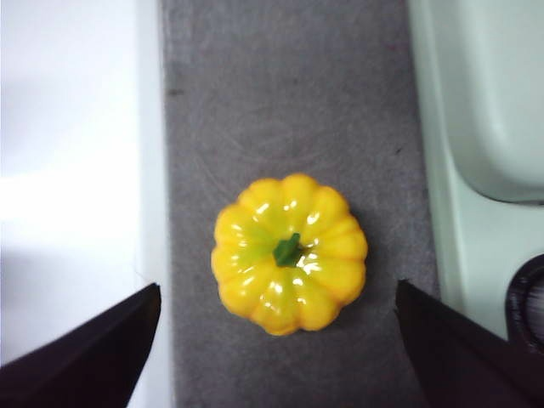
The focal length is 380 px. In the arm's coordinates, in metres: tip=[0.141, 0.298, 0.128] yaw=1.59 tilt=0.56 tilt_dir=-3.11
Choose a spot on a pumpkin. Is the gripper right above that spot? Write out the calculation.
Pumpkin: at (289, 252)
Spot straight below the gripper: (280, 289)
Error right in the image ≈ 0.003 m
Error up in the image ≈ 0.016 m
Image right, in the arm's axes = (cos(yaw), sin(yaw)) = (cos(1.59), sin(1.59)) = (-0.019, 1.000)
Image up, in the arm's axes = (-sin(yaw), cos(yaw)) = (-1.000, -0.019)
Move = error right · image right + error up · image up = 0.003 · (-0.019, 1.000) + 0.016 · (-1.000, -0.019) = (-0.016, 0.003) m
New position = tip + move = (0.141, 0.298) + (-0.016, 0.003) = (0.125, 0.301) m
Distance to move = √((-0.016)² + 0.003²) = 0.016 m
Lined up (within 0.02 m)? 0.016 < 0.02, so yes
